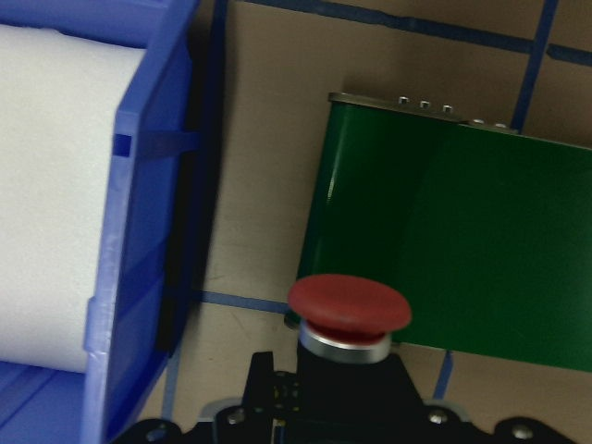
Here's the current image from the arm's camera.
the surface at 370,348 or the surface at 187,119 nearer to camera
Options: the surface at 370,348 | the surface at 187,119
the surface at 370,348
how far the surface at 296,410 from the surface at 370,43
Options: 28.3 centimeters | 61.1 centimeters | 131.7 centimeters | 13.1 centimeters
28.3 centimeters
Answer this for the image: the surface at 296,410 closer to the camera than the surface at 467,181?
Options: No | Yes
Yes
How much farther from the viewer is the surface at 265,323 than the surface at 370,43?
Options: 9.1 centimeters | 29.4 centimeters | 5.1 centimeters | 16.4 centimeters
5.1 centimeters
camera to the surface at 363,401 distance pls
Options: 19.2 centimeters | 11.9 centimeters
11.9 centimeters
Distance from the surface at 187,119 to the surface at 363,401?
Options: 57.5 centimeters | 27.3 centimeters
27.3 centimeters
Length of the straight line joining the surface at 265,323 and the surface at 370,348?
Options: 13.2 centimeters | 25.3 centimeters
25.3 centimeters
